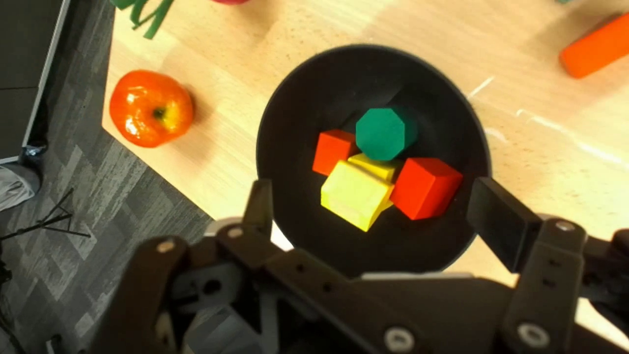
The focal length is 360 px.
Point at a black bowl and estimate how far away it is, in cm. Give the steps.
Pixel: (319, 88)
Opposite edges: (256, 166), (489, 152)
Size in the image = sqrt((489 - 256)**2 + (166 - 152)**2) = 233 px
Actual size ~ 16.7 cm
Depth = focal length * actual size / size in the image = 360 * 16.7 / 233 = 25.8 cm
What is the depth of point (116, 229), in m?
2.172
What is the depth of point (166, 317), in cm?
8.3
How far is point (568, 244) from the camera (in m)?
0.105
